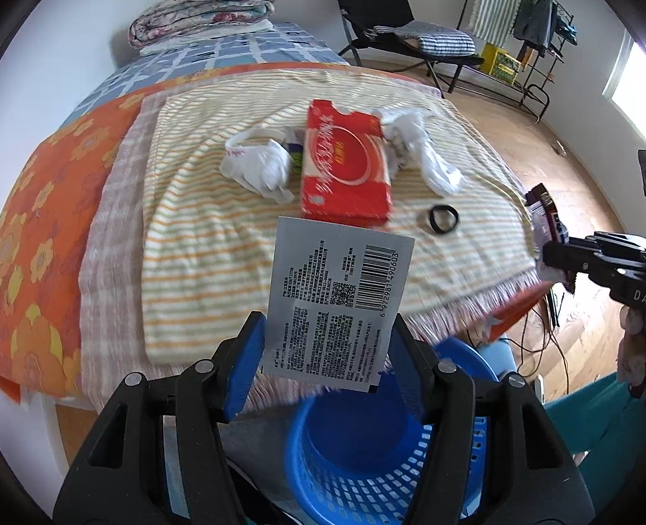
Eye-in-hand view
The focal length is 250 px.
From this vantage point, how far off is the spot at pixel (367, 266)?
10.4 cm.
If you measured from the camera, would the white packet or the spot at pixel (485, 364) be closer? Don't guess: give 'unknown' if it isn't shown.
The white packet.
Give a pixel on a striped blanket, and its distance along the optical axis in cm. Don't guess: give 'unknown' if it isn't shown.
(191, 249), 19.5 cm
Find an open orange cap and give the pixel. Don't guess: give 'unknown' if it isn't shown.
unknown
